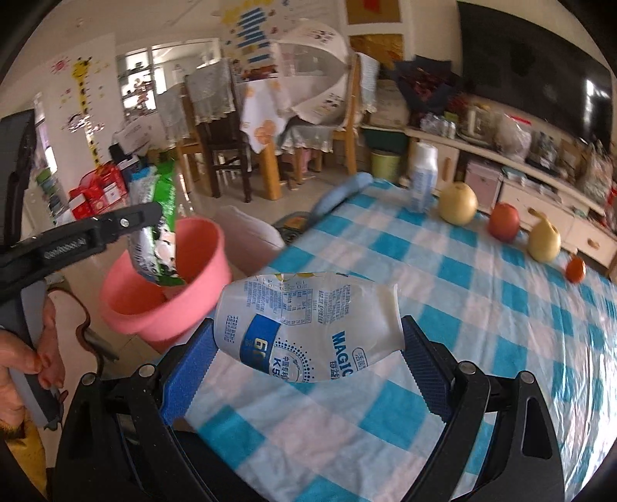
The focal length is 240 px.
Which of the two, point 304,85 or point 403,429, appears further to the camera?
point 304,85

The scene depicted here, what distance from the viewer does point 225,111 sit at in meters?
1.033

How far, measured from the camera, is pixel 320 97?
1.063 m

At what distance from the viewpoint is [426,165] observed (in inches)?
14.60

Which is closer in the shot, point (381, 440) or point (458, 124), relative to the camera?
point (381, 440)

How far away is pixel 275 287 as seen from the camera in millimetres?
117

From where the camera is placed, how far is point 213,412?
18.1 centimetres

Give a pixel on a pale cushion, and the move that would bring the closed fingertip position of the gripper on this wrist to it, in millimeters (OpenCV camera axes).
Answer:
[247, 236], offset (-113, -71, 282)

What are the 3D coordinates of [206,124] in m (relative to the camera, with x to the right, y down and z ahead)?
(-0.678, -0.856, 1.269)

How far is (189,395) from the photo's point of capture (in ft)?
0.243

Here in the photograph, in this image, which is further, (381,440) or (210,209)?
(210,209)

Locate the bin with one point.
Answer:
[166, 294]

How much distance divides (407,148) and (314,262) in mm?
1321

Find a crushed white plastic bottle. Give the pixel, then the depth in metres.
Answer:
(309, 328), 0.103 metres

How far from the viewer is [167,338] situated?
0.820 feet

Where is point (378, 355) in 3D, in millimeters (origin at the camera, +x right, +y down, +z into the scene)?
(30, 44, 96)

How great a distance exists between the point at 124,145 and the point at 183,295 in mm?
3169

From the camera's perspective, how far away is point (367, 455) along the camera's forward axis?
0.146 meters

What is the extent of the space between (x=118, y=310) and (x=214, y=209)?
4.431ft

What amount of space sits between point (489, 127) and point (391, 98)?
661 mm

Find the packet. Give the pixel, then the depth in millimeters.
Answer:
(158, 232), 160 millimeters
